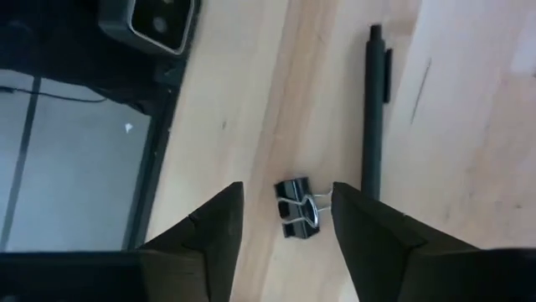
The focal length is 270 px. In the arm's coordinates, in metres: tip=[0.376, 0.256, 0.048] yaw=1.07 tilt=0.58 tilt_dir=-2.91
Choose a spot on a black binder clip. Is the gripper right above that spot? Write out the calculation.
Black binder clip: at (300, 210)
Where the gripper would land: (321, 185)
Error right in the picture: about -0.011 m
Error up in the picture: about -0.014 m
Picture right, in the arm's axes = (cos(yaw), sin(yaw)) = (cos(1.07), sin(1.07)) = (0.480, 0.877)
Picture up, in the arm's axes = (-sin(yaw), cos(yaw)) = (-0.877, 0.480)
Move = error right * picture right + error up * picture up = -0.011 * (0.480, 0.877) + (-0.014) * (-0.877, 0.480) = (0.007, -0.016) m
New position = tip + move = (0.376, 0.256) + (0.007, -0.016) = (0.383, 0.240) m
Distance to move = sqrt(0.007^2 + (-0.016)^2) = 0.017 m
Lined up (within 0.02 m)? 0.017 < 0.02, so yes
